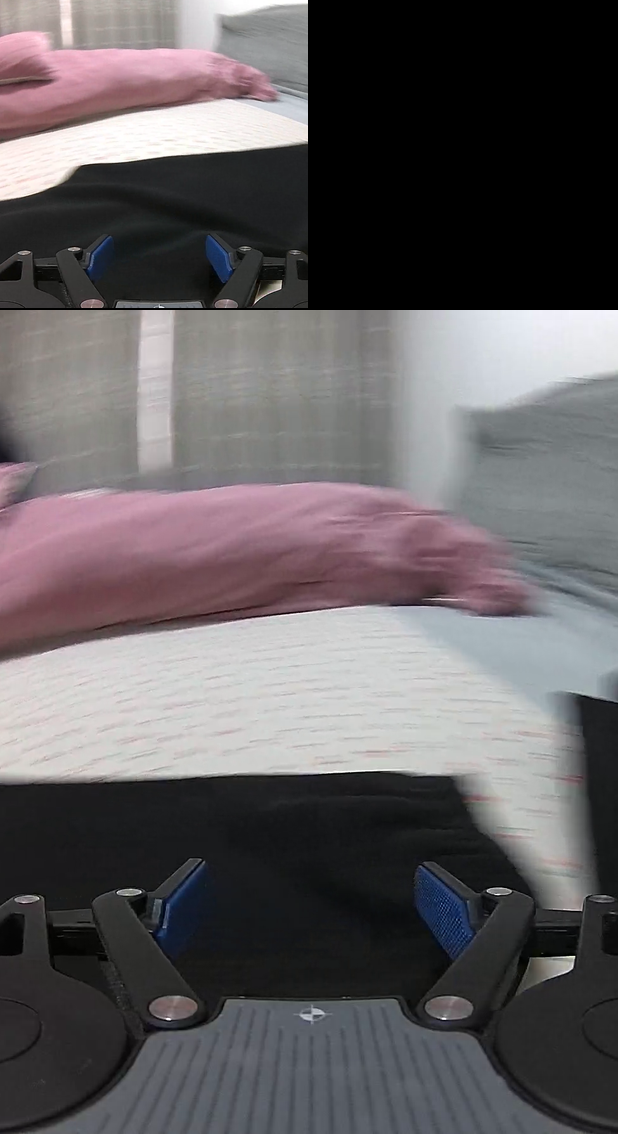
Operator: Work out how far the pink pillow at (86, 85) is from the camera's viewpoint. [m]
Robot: approx. 0.7 metres
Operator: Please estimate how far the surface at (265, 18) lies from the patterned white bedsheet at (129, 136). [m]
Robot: approx. 1.5 metres
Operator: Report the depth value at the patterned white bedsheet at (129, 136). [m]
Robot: approx. 0.5 metres
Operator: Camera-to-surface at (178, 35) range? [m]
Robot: approx. 2.5 metres
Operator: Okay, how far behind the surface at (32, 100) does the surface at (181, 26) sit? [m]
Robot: approx. 1.8 metres
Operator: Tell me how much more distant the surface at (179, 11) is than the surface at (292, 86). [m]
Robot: approx. 1.2 metres
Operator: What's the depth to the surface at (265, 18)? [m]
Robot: approx. 1.3 metres
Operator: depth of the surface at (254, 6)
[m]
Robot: approx. 1.4 metres
